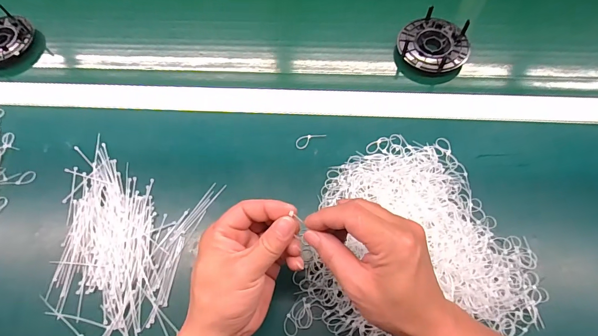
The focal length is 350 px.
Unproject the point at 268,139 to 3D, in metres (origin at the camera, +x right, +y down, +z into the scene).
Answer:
(-0.042, -0.038, 0.472)

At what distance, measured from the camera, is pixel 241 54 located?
1.771 ft

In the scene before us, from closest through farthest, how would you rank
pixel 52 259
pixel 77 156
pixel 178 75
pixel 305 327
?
1. pixel 305 327
2. pixel 52 259
3. pixel 77 156
4. pixel 178 75

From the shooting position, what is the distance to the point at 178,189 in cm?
44.5

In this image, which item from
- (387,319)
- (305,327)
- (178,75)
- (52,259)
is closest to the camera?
(387,319)

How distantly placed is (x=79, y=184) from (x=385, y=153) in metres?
0.403

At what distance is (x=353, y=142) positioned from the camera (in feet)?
1.507

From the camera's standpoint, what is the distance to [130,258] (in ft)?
1.348

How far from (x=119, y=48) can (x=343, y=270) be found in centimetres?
50.7

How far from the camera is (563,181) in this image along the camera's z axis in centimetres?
42.8

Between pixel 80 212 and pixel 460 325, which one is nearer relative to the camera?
pixel 460 325

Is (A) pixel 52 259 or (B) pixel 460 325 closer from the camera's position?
(B) pixel 460 325

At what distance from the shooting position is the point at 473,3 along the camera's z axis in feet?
2.689

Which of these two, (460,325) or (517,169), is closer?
(460,325)

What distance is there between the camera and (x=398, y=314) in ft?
0.828

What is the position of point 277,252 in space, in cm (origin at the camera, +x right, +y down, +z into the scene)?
(-1.8, 7.2, 29.3)

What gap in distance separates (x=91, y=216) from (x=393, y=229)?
0.377 m

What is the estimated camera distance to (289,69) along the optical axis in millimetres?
524

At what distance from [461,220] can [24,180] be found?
21.87 inches

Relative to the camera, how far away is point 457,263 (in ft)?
1.198

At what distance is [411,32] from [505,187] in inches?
10.21

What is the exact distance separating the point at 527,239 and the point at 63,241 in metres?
0.554

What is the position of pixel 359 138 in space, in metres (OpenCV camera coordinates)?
(0.080, -0.039, 0.462)
